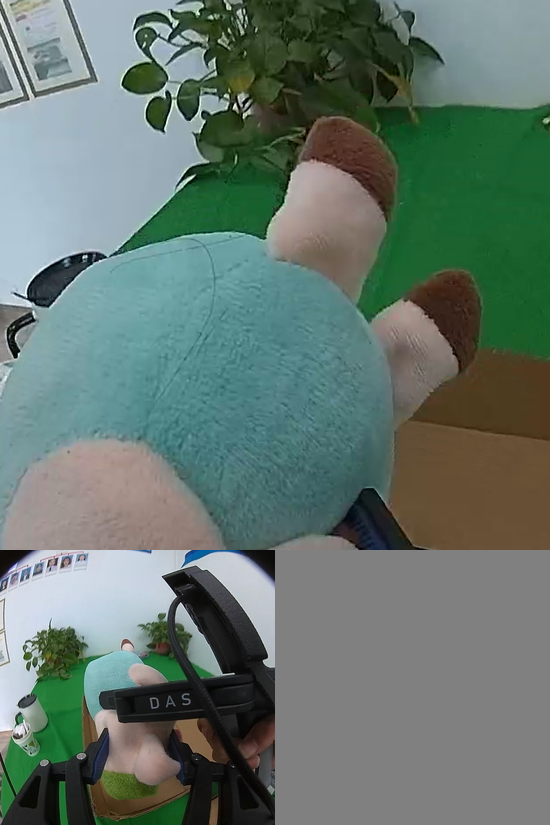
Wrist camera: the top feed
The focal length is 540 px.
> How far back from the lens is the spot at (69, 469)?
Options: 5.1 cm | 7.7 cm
7.7 cm
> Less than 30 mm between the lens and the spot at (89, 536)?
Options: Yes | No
No
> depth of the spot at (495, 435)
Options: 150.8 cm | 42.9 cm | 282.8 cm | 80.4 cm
42.9 cm
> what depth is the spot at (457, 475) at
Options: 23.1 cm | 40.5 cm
40.5 cm
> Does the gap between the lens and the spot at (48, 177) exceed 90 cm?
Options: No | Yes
Yes
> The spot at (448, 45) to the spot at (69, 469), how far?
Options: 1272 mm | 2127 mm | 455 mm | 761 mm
1272 mm
